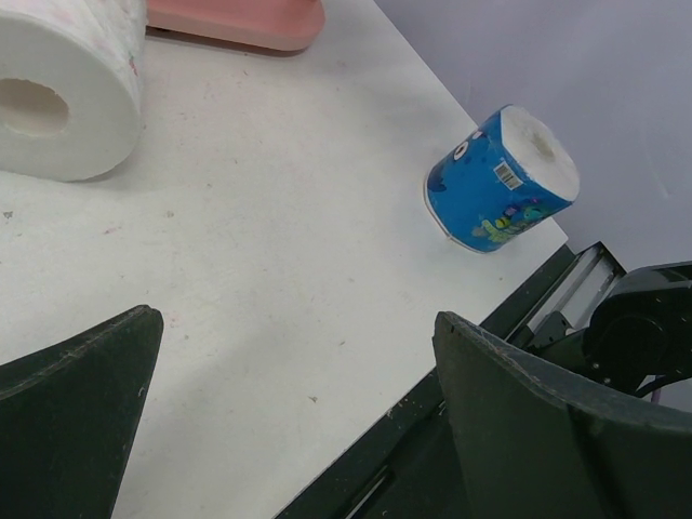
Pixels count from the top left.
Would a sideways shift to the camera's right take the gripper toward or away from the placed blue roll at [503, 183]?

Toward

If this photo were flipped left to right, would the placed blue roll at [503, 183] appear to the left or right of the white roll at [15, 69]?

Left

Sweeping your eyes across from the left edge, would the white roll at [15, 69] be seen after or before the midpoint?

Before

